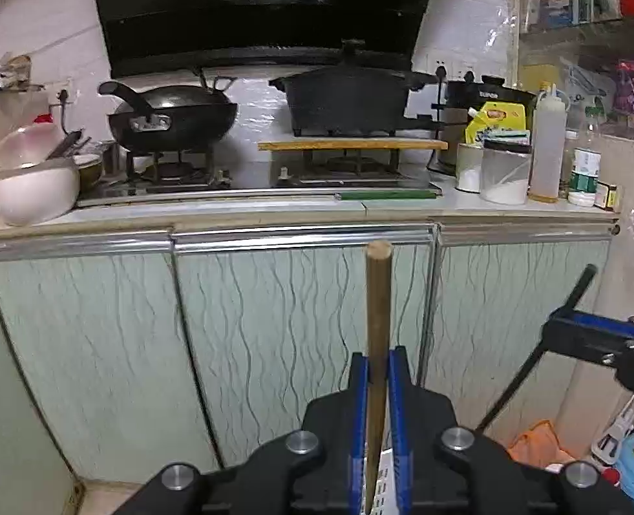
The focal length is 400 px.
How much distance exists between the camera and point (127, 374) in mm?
717

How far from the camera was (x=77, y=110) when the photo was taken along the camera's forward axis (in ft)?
3.432

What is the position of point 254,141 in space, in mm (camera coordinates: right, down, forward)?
(-193, -345, 1143)

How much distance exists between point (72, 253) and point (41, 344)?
24.1 cm

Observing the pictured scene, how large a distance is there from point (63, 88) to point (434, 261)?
1229 mm

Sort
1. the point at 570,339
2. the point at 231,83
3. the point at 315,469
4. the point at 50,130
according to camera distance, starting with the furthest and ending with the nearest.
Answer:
the point at 231,83
the point at 50,130
the point at 570,339
the point at 315,469

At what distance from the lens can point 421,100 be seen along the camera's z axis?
1116 mm

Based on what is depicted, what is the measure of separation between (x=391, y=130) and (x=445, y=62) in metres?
0.466

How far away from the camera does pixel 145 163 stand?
3.008ft

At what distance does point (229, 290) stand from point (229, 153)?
1.987 feet

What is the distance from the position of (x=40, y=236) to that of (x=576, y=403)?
49.67 inches

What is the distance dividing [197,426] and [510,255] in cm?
73.0

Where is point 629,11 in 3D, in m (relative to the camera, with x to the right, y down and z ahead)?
(0.671, -0.574, 0.555)

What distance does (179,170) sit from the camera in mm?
886

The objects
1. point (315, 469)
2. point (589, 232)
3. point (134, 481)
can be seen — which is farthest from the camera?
point (134, 481)

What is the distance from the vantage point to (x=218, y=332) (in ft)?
2.296

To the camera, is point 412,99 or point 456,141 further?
point 412,99

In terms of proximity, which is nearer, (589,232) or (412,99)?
(589,232)

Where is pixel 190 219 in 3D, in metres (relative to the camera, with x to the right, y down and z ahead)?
(-0.209, -0.063, 0.629)

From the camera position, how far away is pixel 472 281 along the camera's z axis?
68.8 cm

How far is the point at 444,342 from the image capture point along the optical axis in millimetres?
731

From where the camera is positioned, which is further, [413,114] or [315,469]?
[413,114]

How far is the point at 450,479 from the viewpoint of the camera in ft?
0.219
